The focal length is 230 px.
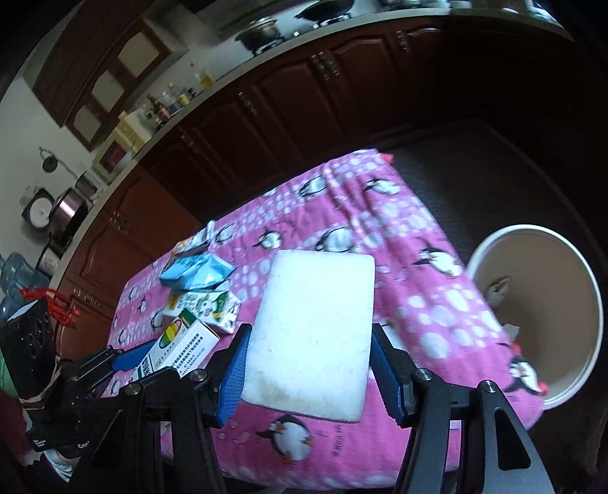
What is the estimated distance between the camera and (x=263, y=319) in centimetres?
11.5

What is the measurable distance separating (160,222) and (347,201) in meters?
1.301

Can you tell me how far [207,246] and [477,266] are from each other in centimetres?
46.0

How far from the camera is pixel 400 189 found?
0.288m

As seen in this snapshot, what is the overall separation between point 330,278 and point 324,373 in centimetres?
4.9

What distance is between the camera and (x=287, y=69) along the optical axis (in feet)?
2.616

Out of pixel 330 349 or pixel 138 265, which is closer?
pixel 330 349

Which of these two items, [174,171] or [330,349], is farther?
[174,171]

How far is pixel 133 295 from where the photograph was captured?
1.762ft

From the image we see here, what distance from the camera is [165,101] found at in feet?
3.376

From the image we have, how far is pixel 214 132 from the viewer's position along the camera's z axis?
1033mm

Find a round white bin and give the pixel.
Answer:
(570,388)

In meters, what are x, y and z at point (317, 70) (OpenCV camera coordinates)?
(0.055, -0.942, 0.806)

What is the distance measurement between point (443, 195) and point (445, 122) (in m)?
0.589

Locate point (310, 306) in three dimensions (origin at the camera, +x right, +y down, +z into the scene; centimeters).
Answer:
(0.2, 1.8, 11.6)

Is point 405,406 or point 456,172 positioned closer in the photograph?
point 405,406

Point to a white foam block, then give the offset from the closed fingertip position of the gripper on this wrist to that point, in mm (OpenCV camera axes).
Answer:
(315, 334), offset (4, -7, -22)

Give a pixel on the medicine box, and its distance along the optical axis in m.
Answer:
(179, 350), 0.161 m

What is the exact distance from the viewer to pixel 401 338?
173 millimetres

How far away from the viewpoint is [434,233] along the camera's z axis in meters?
0.232
